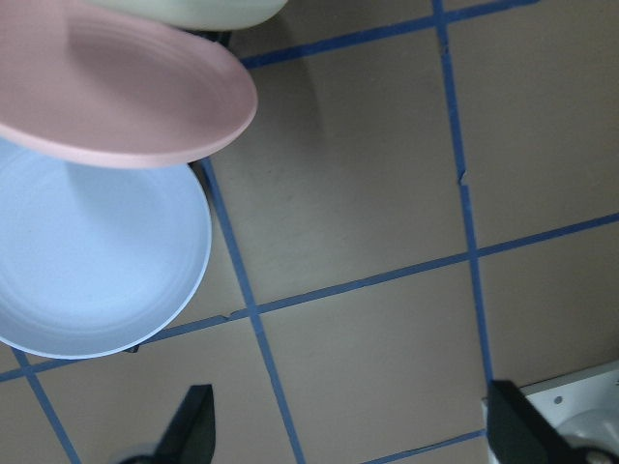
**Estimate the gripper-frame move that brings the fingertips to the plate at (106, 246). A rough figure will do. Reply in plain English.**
The end effector reaches the plate at (106, 246) with its fingertips after moving 8 inches to the left, 1 inch up and 10 inches forward.

